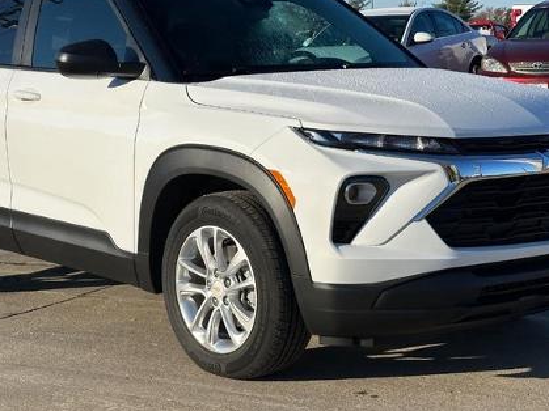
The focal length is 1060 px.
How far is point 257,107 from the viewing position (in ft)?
13.7

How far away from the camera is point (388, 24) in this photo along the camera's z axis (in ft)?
49.5

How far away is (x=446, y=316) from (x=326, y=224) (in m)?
0.57

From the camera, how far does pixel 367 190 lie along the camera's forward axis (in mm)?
3872

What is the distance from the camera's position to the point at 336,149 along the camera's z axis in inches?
153

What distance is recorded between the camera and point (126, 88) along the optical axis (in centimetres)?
468

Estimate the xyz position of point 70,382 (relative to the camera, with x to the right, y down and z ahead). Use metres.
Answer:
(-0.86, 0.75, 4.47)

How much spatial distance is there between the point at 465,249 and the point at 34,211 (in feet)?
7.48

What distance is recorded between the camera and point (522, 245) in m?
4.07

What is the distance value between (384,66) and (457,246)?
1603 mm

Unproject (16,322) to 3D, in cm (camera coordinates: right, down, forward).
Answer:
(-135, 61, 550)

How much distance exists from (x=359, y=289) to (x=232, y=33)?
5.43 ft

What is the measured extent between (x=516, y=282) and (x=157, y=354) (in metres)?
1.72

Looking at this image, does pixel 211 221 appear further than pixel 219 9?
No

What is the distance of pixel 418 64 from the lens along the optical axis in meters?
5.49

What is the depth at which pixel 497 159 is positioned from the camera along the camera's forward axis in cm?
396

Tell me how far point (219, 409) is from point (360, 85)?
1.46 metres

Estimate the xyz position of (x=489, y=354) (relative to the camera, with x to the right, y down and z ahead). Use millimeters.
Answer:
(962, 665, 4773)

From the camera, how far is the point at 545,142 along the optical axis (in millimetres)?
4155

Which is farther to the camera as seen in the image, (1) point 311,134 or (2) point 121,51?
(2) point 121,51
